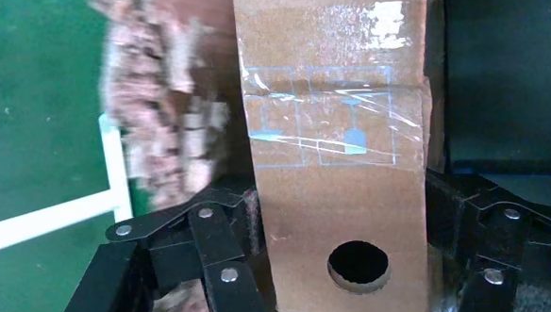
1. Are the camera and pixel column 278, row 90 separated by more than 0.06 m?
yes
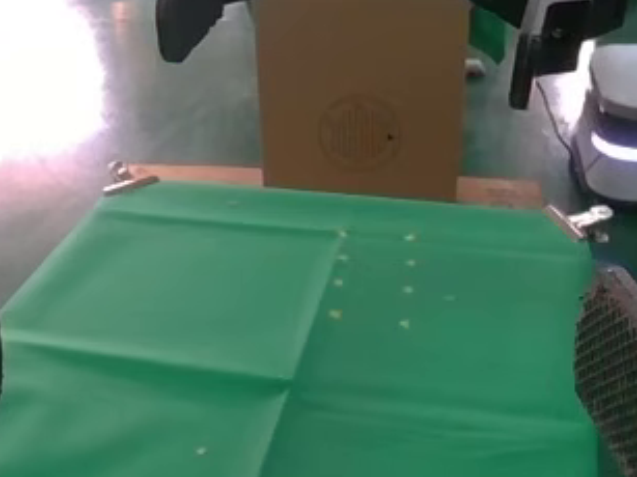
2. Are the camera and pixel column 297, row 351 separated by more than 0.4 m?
yes
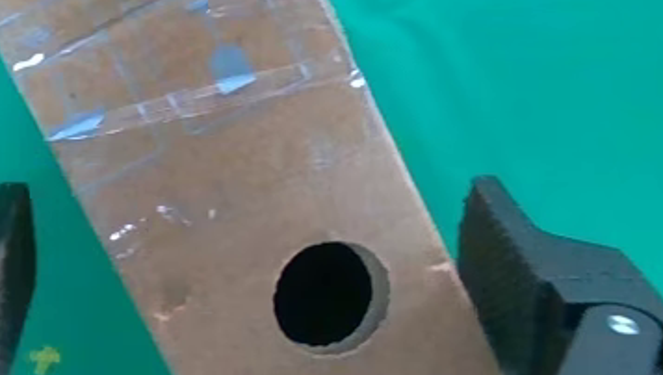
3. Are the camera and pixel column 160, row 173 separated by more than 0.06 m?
yes
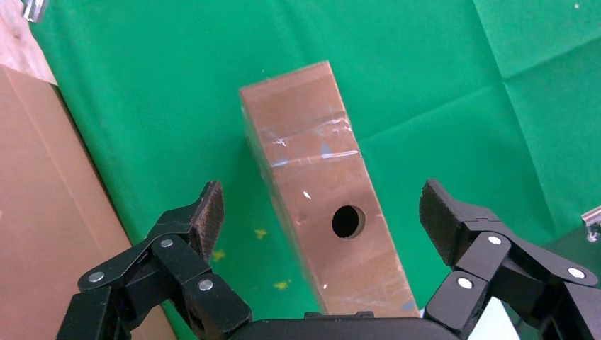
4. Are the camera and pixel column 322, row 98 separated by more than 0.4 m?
no
